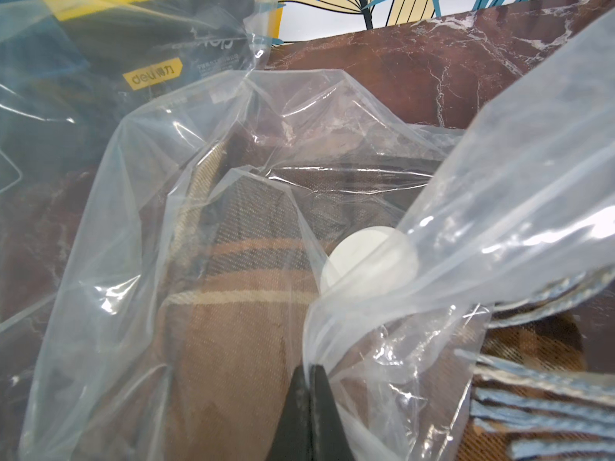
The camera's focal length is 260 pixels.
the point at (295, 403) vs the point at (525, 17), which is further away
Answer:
point at (525, 17)
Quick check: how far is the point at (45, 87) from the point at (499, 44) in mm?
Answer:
505
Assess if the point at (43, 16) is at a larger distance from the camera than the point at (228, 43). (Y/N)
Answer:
N
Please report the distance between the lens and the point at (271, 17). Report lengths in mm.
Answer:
374
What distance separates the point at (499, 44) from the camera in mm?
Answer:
340
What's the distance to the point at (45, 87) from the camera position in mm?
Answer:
216
